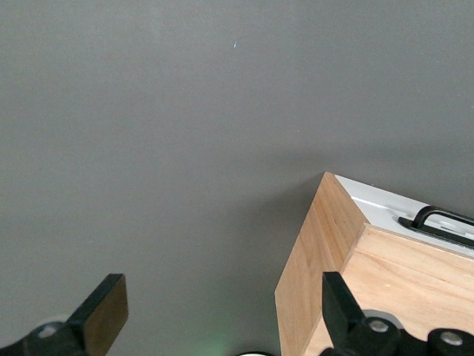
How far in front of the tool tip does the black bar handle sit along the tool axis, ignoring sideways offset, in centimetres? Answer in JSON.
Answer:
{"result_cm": 25.3}
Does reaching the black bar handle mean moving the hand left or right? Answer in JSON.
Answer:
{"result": "right"}
